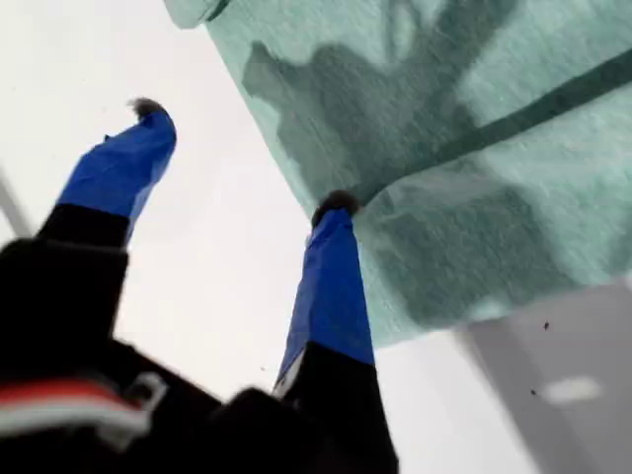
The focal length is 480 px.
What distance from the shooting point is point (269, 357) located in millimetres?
257
